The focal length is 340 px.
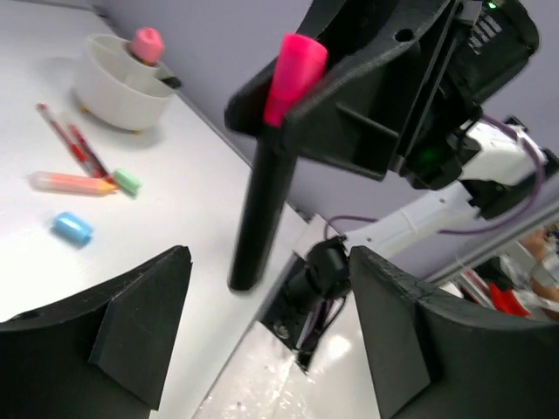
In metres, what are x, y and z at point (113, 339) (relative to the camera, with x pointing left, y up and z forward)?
(0.042, -0.031, 0.084)

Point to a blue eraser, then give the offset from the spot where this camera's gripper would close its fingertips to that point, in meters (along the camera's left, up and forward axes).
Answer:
(72,226), offset (0.248, 0.002, 0.261)

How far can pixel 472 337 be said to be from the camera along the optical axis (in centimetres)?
5.4

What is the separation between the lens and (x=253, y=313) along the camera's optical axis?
535 mm

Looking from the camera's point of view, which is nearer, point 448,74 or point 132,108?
point 448,74

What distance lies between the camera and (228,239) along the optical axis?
0.600m

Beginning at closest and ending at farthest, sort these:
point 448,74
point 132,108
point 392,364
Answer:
1. point 392,364
2. point 448,74
3. point 132,108

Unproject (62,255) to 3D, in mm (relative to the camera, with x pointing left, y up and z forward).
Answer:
(257, -48, 396)

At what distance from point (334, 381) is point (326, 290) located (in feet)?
0.515

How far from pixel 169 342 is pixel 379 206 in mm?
734

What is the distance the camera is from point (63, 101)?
0.543 metres

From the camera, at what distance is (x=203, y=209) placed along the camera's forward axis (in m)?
0.604

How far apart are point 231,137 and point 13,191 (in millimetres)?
504

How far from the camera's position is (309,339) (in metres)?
0.579

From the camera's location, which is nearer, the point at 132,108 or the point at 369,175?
the point at 369,175

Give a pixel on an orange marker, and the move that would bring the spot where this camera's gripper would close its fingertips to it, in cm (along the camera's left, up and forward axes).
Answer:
(70, 182), offset (27.4, 5.9, 29.9)

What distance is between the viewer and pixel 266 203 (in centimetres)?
15.0

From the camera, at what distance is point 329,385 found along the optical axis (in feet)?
1.776

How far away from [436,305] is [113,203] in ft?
1.621
